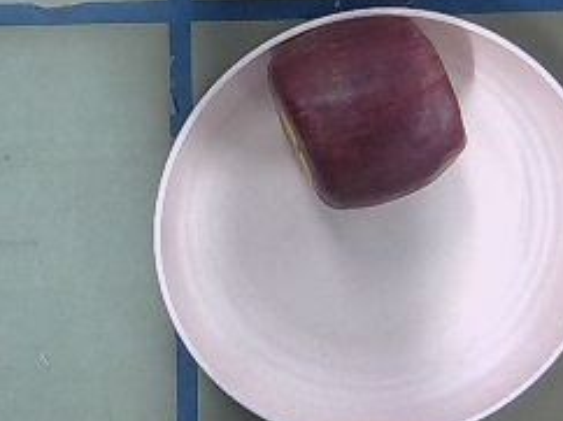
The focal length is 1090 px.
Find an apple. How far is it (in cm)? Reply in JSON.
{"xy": [361, 89], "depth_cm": 40.9}
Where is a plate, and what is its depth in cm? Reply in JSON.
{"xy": [394, 322], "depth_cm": 50.5}
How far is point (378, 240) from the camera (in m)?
0.497
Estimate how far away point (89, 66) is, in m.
0.480
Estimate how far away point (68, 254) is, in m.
0.498
